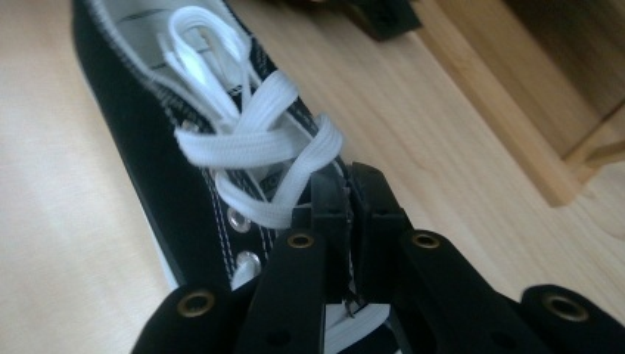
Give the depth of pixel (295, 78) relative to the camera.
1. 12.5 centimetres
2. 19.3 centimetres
2
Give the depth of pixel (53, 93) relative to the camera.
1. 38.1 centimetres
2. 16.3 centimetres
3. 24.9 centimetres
2
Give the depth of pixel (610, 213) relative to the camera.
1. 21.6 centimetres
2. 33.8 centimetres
1
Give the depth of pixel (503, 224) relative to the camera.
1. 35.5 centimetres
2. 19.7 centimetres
2
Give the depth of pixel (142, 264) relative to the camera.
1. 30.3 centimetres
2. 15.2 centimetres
2
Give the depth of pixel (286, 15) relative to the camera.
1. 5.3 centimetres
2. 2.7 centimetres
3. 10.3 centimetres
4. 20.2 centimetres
4
